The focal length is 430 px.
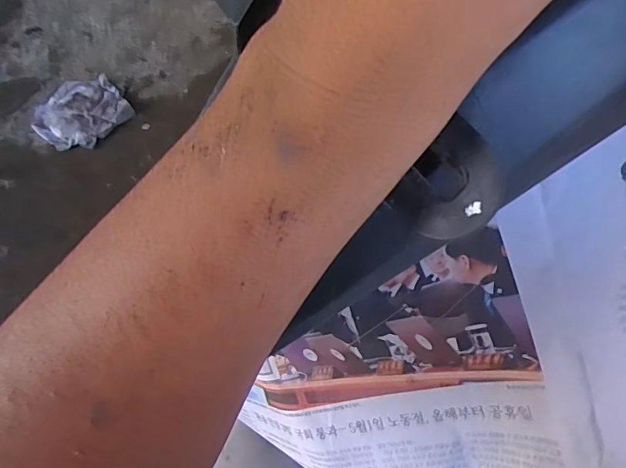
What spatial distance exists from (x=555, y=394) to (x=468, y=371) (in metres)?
0.04

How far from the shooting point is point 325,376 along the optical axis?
0.29 meters

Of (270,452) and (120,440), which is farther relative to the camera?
(270,452)

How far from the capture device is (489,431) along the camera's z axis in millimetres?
263

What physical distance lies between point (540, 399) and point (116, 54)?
121.0 cm

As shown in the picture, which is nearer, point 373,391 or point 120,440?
point 120,440

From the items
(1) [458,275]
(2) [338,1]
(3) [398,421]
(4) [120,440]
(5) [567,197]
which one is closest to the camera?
(2) [338,1]

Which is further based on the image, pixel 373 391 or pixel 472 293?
pixel 373 391

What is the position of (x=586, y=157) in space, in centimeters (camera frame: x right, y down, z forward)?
(12.5, -3.5, 19.7)

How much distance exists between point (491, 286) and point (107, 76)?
112.2 centimetres

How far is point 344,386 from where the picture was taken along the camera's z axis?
290 millimetres

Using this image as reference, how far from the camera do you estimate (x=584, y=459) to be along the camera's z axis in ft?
0.74

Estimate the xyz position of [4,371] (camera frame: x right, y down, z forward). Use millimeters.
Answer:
(-78, 35, 110)

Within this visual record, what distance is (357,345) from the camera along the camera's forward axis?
0.28 metres

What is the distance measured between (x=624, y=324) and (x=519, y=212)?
7.3 centimetres

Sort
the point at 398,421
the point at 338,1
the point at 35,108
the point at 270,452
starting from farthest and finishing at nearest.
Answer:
the point at 35,108, the point at 270,452, the point at 398,421, the point at 338,1

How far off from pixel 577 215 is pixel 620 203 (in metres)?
0.02

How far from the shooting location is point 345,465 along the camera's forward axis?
11.78 inches

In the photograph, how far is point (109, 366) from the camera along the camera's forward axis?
0.11m

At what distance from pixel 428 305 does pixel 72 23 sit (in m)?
1.35

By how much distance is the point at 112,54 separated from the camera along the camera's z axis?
111.1cm

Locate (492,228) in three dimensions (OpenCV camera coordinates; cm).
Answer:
(9.2, -0.3, 22.1)

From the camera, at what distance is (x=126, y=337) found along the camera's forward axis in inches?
4.11
